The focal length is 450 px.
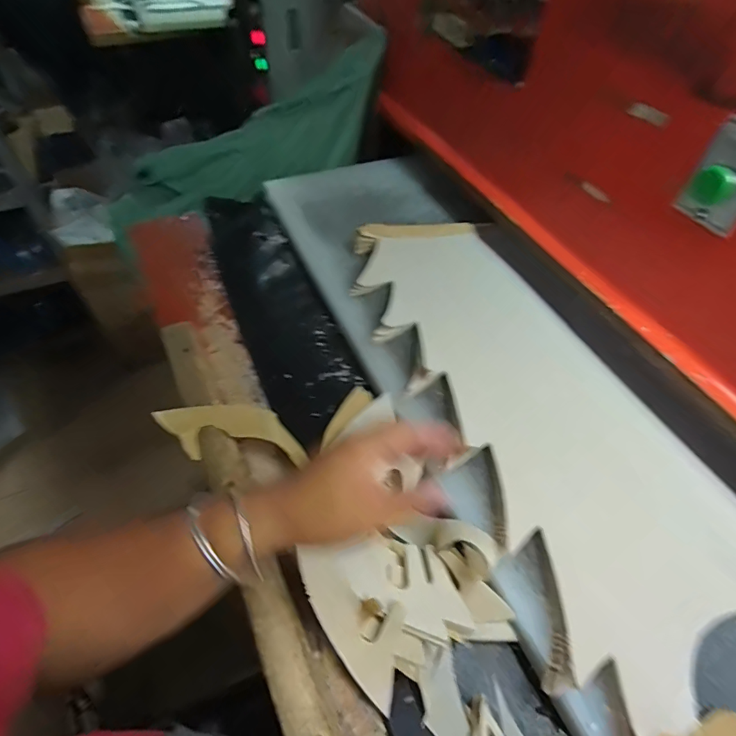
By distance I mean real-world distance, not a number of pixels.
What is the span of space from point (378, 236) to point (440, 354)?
0.693ft

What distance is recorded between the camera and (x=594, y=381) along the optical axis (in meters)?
0.671

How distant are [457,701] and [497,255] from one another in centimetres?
60.5

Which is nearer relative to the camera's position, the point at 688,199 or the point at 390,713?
the point at 390,713

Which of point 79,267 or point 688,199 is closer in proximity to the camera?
point 688,199

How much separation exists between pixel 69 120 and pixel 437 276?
248.5 centimetres

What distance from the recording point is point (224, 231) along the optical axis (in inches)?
30.99

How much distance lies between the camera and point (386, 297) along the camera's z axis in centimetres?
67.6

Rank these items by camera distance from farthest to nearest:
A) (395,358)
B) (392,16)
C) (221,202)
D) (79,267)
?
(79,267) > (392,16) > (221,202) > (395,358)

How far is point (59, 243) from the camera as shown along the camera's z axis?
1.393 m

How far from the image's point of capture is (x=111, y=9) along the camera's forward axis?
1.409 m

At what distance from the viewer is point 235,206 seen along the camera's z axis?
2.687ft

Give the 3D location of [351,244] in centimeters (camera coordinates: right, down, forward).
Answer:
(-2.8, -20.3, 75.0)

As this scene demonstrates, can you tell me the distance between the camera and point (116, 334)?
1771mm

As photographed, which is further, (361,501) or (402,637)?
(402,637)

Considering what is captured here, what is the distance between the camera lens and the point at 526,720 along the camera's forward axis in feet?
1.314

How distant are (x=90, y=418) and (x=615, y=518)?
1.530 meters

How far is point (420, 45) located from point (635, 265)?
498 mm

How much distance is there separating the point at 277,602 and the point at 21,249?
164.4cm

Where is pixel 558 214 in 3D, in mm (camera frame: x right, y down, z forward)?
(270, -218, 645)

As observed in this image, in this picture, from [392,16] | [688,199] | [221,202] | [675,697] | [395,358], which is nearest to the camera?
[675,697]

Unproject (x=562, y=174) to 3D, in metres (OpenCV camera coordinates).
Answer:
(0.267, -0.266, 0.624)

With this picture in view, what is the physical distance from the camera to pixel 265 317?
67.5cm
